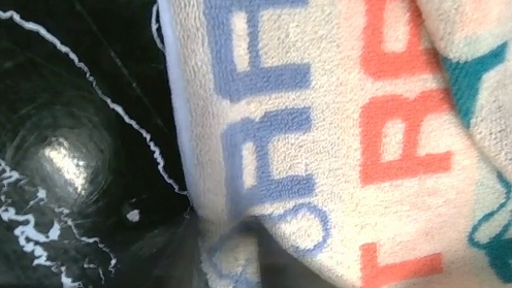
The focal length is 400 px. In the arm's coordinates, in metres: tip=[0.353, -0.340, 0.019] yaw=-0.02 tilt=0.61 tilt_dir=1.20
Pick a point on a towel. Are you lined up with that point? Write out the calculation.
Towel: at (359, 72)
Spot straight below the gripper: (224, 226)
Offset right in the picture ≈ 0.046 m
Offset up in the picture ≈ 0.056 m
Picture right, in the arm's axes = (cos(yaw), sin(yaw)) = (cos(-0.02), sin(-0.02)) = (1.000, -0.020)
Picture up, in the arm's axes = (-sin(yaw), cos(yaw)) = (0.020, 1.000)
Move = offset right × picture right + offset up × picture up = 0.046 × (1.000, -0.020) + 0.056 × (0.020, 1.000) = (0.047, 0.055) m
Target = tip + move = (0.353, -0.340) + (0.047, 0.055) = (0.400, -0.285) m
Distance to move = √(0.047² + 0.055²) = 0.072 m
Lined up (within 0.02 m)? 0.072 ≥ 0.02, so no
